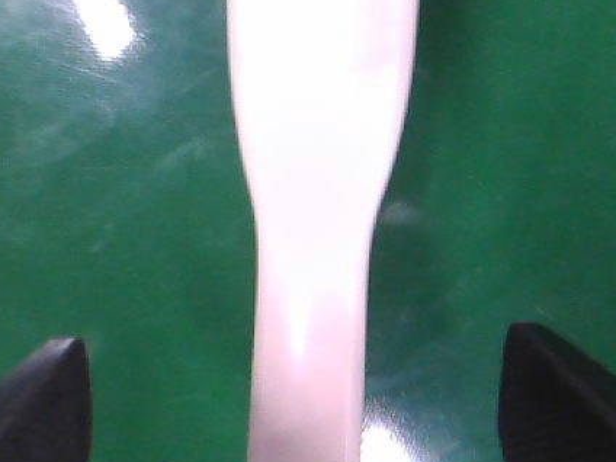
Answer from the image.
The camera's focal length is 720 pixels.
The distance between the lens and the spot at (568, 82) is 20.1 cm.
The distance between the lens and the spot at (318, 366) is 14.9 cm.
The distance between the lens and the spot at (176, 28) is 19.4 cm.
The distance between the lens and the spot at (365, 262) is 15.1 cm.
